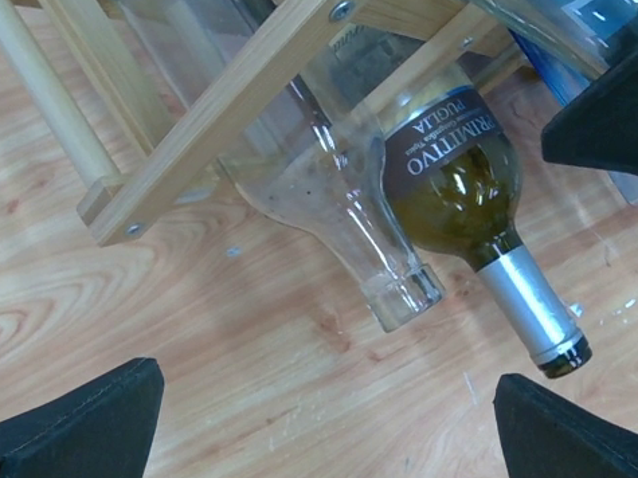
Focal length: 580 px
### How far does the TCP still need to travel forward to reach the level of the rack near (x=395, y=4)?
roughly 11.0 cm

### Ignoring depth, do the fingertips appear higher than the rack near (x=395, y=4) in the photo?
no

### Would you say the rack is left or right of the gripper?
right

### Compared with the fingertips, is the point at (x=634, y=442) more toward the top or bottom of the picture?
bottom

